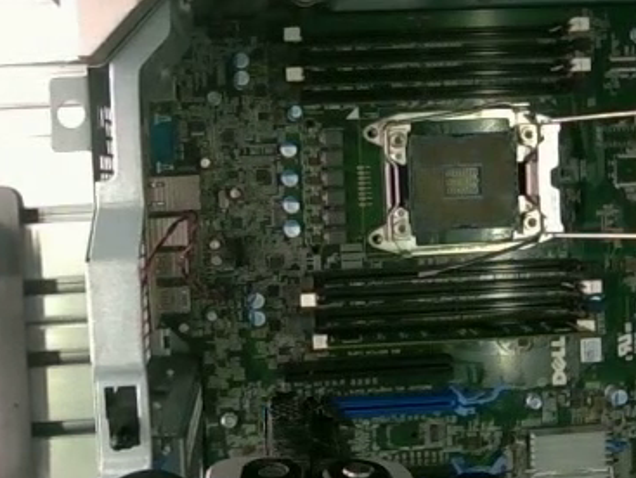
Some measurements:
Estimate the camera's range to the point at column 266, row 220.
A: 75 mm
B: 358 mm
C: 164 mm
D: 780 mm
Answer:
B
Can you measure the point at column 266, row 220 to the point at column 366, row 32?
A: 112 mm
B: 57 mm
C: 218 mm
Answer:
A
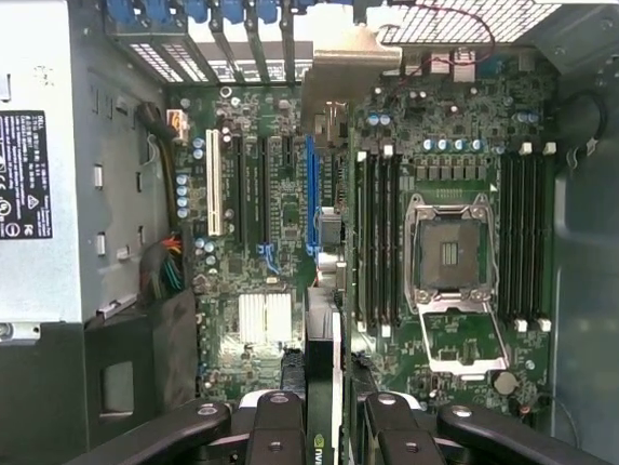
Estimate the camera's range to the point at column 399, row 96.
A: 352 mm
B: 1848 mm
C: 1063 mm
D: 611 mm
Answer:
A
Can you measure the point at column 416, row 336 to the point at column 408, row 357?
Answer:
19 mm
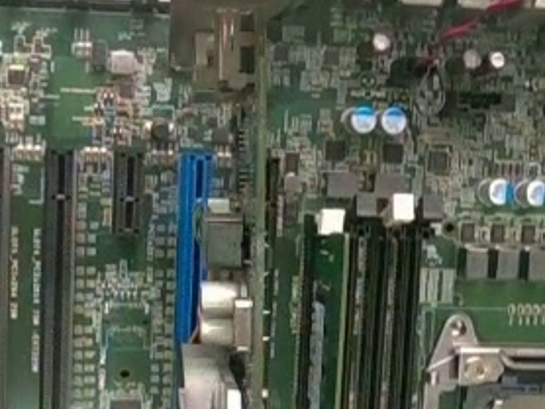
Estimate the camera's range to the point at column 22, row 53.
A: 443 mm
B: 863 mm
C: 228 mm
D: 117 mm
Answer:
C
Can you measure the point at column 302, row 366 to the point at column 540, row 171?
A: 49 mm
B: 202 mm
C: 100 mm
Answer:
C
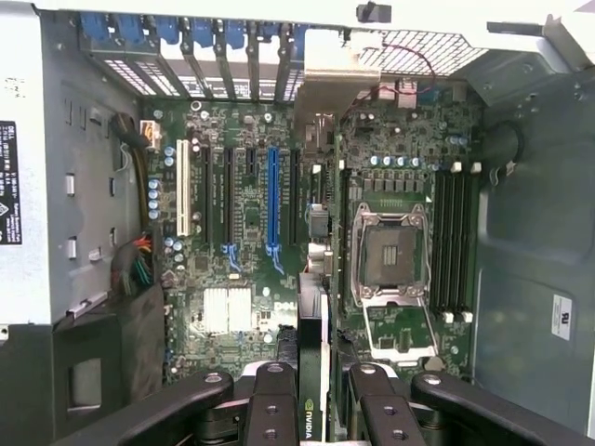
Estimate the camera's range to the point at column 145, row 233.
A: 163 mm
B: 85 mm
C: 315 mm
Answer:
C
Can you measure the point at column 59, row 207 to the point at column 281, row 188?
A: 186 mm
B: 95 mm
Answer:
A
